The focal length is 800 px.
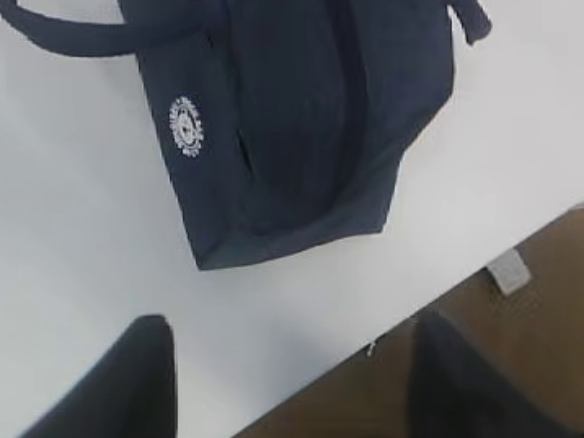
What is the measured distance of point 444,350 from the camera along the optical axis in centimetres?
10.6

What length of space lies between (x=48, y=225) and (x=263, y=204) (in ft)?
0.47

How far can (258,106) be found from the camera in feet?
1.17

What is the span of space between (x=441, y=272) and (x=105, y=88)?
235mm

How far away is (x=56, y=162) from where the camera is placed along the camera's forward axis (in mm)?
468

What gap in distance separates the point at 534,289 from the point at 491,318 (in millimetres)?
100

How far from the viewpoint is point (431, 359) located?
10.5 cm

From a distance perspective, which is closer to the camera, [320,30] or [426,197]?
[320,30]

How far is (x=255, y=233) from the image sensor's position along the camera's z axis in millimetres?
401

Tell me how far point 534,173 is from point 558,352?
3.016 ft

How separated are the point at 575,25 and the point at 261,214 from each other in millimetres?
325

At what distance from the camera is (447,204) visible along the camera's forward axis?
510 millimetres

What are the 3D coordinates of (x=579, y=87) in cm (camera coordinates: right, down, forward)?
(20.2, -9.3, 56.3)

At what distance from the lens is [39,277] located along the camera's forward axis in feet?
1.46

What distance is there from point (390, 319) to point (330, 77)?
0.18 meters

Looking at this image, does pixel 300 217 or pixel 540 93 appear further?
pixel 540 93

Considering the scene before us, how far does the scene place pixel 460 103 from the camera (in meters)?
0.54

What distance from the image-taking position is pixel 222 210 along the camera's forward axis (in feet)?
1.34

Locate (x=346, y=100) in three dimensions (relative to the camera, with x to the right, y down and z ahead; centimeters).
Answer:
(2.4, -5.3, 35.1)

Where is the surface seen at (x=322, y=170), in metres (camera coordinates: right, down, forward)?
(0.014, -0.023, 0.369)

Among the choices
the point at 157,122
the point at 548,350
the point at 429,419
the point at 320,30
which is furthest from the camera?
the point at 548,350

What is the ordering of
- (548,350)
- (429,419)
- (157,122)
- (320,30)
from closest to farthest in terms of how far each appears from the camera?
(429,419)
(320,30)
(157,122)
(548,350)

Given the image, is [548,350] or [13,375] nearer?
[13,375]
